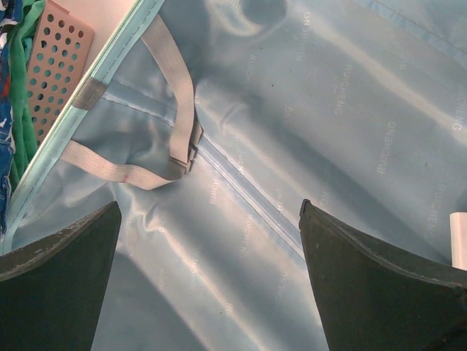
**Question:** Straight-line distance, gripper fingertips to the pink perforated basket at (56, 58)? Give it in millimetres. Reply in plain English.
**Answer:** Looks like 333 millimetres.

